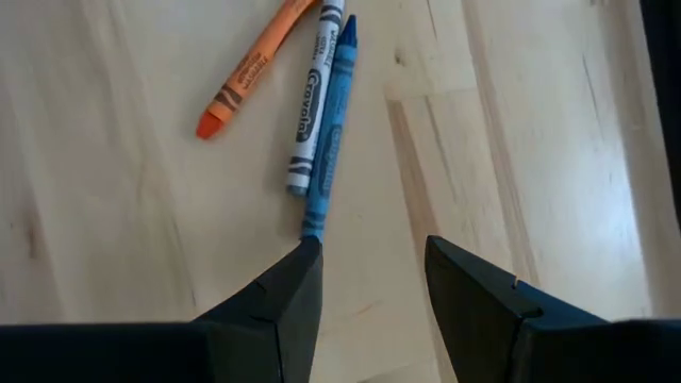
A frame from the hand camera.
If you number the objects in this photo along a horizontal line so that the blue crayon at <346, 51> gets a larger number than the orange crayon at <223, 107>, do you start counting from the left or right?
left

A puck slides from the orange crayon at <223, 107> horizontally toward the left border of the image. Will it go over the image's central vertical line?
no

